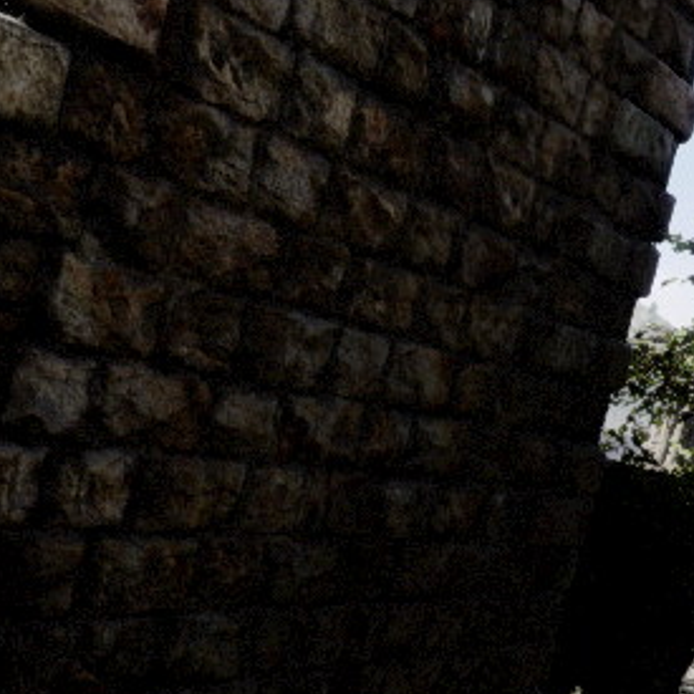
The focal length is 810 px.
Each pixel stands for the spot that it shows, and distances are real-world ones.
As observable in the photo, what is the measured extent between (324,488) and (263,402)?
0.70 metres

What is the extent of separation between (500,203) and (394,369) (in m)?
1.31

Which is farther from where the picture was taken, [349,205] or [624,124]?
[624,124]

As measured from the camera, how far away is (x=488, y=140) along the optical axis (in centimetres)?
499

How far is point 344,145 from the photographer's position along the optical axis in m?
4.36

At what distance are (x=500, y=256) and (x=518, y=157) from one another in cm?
64

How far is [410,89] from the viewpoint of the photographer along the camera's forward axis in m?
4.56

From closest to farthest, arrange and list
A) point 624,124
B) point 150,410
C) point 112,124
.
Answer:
1. point 112,124
2. point 150,410
3. point 624,124

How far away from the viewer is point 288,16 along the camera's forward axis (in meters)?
4.04

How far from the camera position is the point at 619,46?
5615 millimetres

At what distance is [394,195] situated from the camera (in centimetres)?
463

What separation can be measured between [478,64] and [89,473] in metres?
3.16

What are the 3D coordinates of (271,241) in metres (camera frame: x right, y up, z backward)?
(-0.36, 0.53, -4.19)

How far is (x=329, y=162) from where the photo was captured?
4.32m

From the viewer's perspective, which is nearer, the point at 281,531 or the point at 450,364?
the point at 281,531

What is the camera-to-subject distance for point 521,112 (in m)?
5.13

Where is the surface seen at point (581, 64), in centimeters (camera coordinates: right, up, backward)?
(160, 190, -540)

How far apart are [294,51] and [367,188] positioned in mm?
797

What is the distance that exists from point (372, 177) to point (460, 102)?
0.80m

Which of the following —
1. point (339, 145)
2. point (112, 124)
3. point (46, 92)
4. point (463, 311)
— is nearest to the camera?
point (46, 92)

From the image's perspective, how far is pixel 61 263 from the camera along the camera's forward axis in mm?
3597

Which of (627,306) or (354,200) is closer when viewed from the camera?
(354,200)

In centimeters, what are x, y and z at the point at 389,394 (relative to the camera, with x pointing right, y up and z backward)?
(28, -30, -486)
